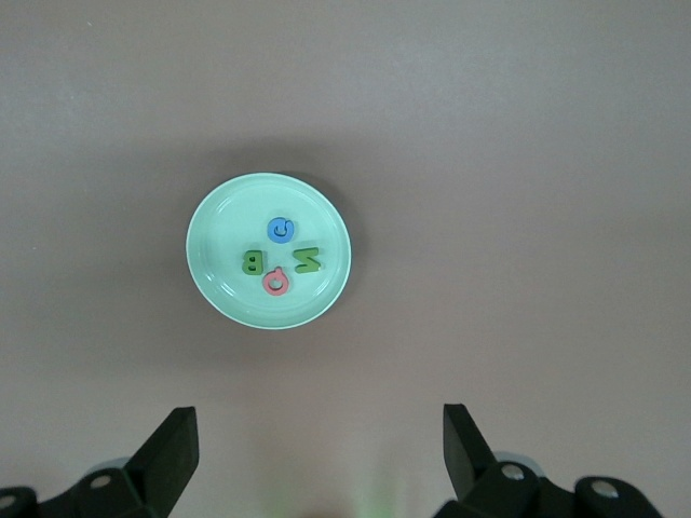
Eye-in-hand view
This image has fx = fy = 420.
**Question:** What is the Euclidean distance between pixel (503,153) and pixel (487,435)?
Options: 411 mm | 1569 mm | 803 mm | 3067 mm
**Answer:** 411 mm

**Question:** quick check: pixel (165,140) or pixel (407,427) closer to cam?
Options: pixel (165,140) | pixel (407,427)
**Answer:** pixel (165,140)

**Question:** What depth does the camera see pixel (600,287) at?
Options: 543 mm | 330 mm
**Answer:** 543 mm

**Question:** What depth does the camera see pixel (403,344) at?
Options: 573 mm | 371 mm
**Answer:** 573 mm

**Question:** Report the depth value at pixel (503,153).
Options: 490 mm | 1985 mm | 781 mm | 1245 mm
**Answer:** 490 mm

